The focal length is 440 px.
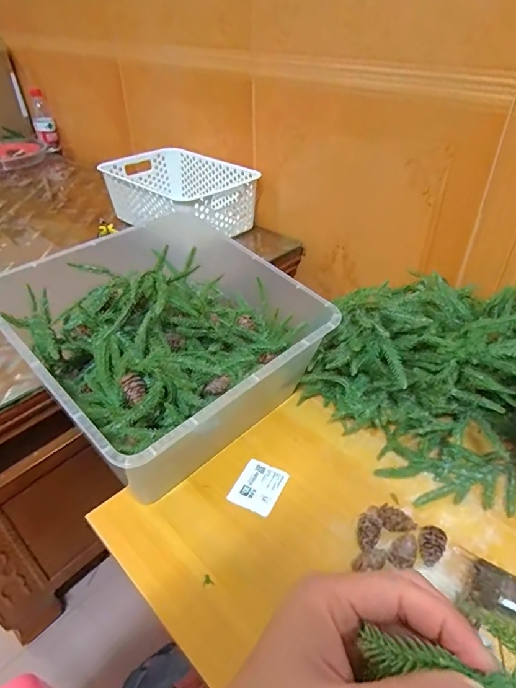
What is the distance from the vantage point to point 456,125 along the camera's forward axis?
60.1 centimetres

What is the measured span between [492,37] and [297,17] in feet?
0.958

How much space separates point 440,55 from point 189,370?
0.526 metres

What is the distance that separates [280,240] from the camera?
92.1 cm

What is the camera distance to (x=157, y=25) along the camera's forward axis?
1154 millimetres

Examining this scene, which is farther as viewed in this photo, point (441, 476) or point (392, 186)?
point (392, 186)

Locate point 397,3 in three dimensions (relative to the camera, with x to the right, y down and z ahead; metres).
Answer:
(0.186, -0.454, 0.587)

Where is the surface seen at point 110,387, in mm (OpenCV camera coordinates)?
(-152, 44, 452)

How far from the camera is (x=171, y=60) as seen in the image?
4.096 ft

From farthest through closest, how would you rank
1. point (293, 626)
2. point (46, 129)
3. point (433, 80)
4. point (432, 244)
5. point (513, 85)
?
1. point (46, 129)
2. point (432, 244)
3. point (433, 80)
4. point (513, 85)
5. point (293, 626)

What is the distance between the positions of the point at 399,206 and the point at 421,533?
0.504m

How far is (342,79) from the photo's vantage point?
0.687 m

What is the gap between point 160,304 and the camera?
48.6 cm

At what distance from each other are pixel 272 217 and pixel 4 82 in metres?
1.265

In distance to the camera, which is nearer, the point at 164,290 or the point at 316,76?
the point at 164,290

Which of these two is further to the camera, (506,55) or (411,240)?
(411,240)

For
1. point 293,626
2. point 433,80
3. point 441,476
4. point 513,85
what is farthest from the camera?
point 433,80

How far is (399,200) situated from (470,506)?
1.556 feet

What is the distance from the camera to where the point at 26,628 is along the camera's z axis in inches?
31.87

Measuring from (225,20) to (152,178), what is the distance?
1.667 ft

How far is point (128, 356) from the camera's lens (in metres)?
0.429

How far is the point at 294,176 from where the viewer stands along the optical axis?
0.866 metres

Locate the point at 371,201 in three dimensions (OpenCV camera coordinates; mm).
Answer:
(193, -244, 753)
